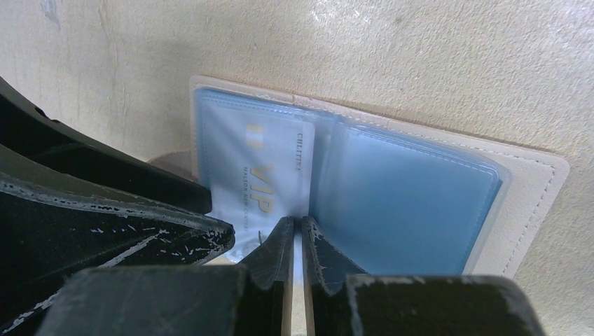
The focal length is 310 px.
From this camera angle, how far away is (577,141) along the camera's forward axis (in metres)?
0.097

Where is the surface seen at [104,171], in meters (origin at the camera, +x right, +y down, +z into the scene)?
(-0.087, 0.000, 0.132)

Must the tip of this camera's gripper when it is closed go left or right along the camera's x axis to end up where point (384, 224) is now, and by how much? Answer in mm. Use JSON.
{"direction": "right", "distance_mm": 36}

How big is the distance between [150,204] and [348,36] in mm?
97

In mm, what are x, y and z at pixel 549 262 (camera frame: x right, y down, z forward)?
(94, 34, 114)

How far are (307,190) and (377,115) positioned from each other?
0.044m

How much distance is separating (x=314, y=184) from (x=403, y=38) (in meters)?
0.067

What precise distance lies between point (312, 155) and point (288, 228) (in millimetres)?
32

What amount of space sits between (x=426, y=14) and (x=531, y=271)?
10.6 centimetres

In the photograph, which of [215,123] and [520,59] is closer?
[520,59]

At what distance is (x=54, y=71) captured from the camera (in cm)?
20.5

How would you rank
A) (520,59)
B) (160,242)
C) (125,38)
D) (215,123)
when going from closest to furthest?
(520,59), (160,242), (215,123), (125,38)

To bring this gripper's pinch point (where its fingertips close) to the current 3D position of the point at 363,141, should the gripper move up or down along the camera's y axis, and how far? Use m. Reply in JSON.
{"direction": "up", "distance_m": 0.038}

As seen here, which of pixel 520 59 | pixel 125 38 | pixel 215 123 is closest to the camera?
pixel 520 59

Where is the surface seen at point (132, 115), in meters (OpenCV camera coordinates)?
(-0.106, -0.035, 0.187)

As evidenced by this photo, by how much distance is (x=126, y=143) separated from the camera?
20.0 cm

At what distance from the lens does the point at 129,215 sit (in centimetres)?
10.5

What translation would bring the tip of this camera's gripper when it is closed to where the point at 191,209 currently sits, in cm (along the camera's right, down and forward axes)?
(-5.7, -0.6, 1.3)

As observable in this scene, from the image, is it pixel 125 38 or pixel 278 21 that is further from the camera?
pixel 125 38

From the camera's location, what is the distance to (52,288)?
0.097m

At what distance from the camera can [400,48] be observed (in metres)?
0.109

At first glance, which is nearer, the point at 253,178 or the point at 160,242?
the point at 160,242

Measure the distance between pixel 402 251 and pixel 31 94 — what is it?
28.4 cm

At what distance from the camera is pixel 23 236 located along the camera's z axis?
8.9 cm

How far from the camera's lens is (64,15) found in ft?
0.590

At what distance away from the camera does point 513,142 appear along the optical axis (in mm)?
105

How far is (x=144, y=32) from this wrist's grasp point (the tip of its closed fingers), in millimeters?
129
